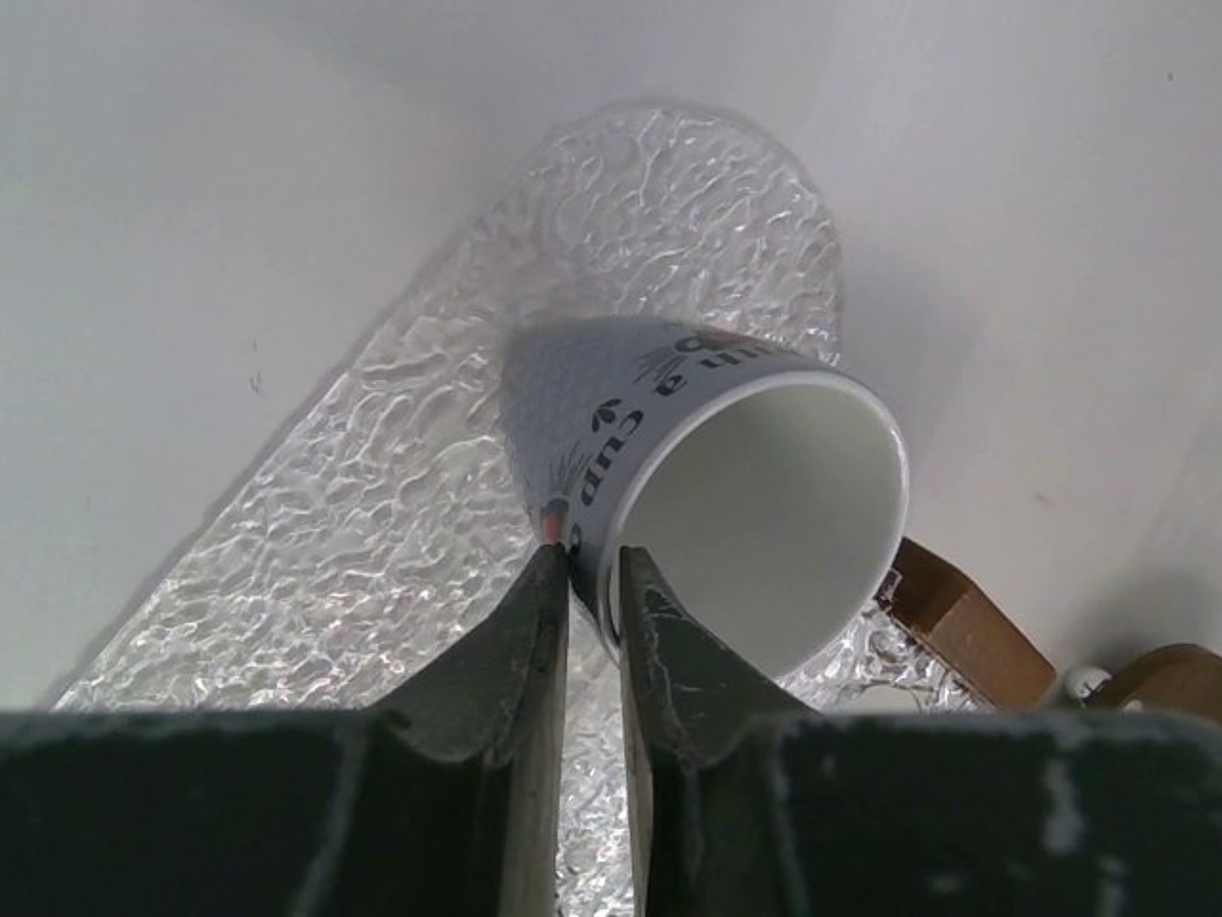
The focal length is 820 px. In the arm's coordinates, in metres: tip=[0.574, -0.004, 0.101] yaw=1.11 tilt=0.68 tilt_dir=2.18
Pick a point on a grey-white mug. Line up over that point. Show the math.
Grey-white mug: pixel (741, 497)
Going straight down, the gripper lands at: (487, 445)
Gap right in the image ≈ 0.045 m
Gap up in the image ≈ -0.002 m
Image right, in the arm's axes = (cos(yaw), sin(yaw)) = (cos(1.11), sin(1.11)) = (0.445, 0.896)
Image up, in the arm's axes = (-sin(yaw), cos(yaw)) = (-0.896, 0.445)
Move = gap right × image right + gap up × image up = 0.045 × (0.445, 0.896) + (-0.002) × (-0.896, 0.445) = (0.022, 0.039) m
Target = tip + move = (0.574, -0.004) + (0.022, 0.039) = (0.596, 0.035) m
Length of the move = √(0.022² + 0.039²) = 0.045 m
Already lined up (within 0.02 m)? 0.045 ≥ 0.02, so no
